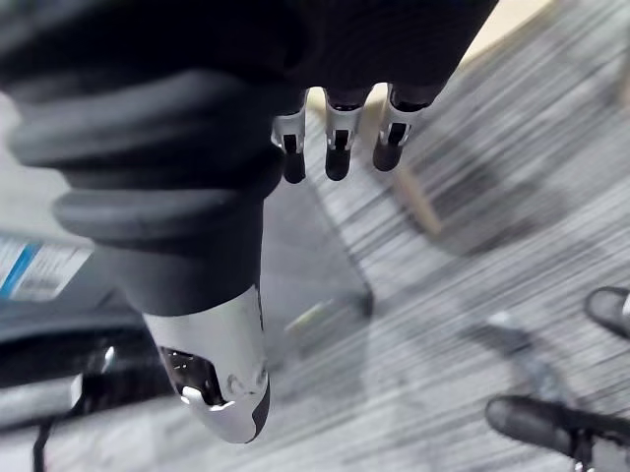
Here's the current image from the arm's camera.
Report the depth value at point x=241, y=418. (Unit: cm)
around 13.1 cm

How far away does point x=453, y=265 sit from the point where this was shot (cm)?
around 60.3 cm

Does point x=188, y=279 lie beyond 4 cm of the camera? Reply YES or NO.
YES

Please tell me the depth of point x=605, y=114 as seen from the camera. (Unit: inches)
around 20.6 in

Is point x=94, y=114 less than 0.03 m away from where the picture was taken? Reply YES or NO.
NO

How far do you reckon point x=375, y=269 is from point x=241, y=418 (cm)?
around 58.0 cm

